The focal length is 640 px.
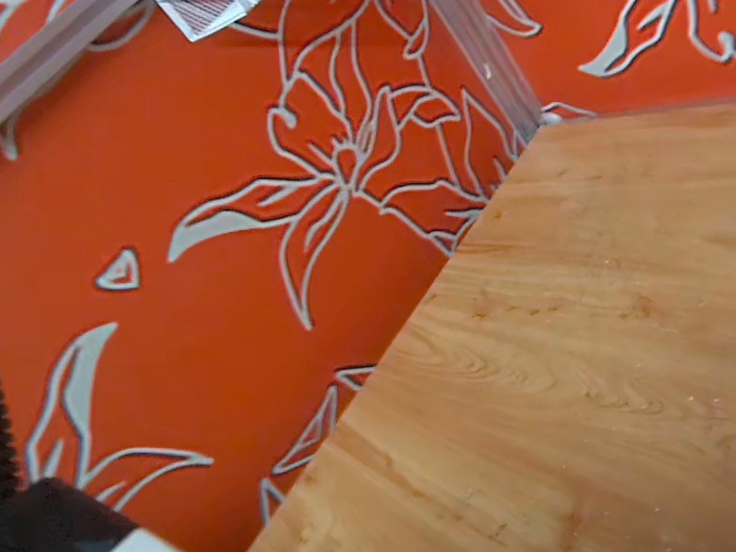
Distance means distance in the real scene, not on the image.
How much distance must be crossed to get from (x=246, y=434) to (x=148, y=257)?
0.668 feet

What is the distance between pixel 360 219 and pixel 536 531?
1.330 ft

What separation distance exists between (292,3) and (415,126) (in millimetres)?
197

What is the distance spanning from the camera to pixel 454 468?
1.778 ft

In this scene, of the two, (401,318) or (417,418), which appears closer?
(417,418)

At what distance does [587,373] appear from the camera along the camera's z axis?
505 mm

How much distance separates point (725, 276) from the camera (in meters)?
0.47

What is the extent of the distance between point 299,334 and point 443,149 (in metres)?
0.29

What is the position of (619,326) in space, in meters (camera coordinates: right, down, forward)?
(0.212, 0.040, 0.511)

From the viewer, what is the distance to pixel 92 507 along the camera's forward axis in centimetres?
12.6

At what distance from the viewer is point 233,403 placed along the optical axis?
695 millimetres

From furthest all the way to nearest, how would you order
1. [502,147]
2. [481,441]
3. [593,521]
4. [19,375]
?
[502,147] → [19,375] → [481,441] → [593,521]

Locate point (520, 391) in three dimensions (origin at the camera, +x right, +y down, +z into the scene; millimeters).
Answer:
(135, 93, 545)

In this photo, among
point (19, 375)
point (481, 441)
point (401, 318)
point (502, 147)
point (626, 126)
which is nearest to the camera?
point (481, 441)

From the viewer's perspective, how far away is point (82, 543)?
4.68 inches

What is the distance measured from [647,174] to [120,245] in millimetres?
517

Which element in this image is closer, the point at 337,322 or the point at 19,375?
the point at 19,375

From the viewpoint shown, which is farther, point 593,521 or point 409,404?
point 409,404

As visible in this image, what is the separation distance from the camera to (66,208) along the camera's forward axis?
0.60 metres

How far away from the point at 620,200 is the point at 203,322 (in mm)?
439

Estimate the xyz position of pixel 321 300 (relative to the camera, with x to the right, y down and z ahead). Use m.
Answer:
(-0.049, 0.025, 0.735)

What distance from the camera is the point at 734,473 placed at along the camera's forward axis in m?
0.37

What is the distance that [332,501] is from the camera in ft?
2.05
